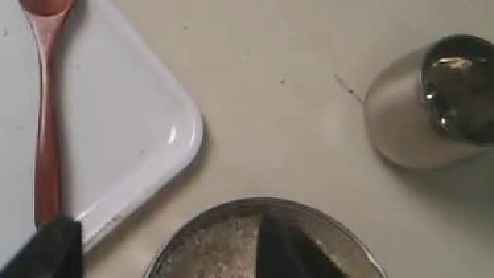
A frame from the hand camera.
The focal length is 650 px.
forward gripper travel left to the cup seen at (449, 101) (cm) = 26
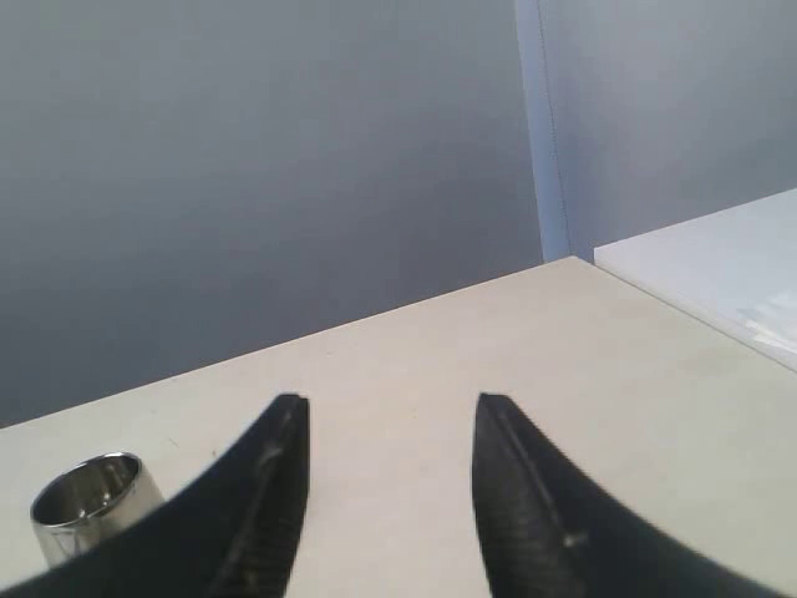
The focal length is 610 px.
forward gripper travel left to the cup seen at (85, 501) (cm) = 23
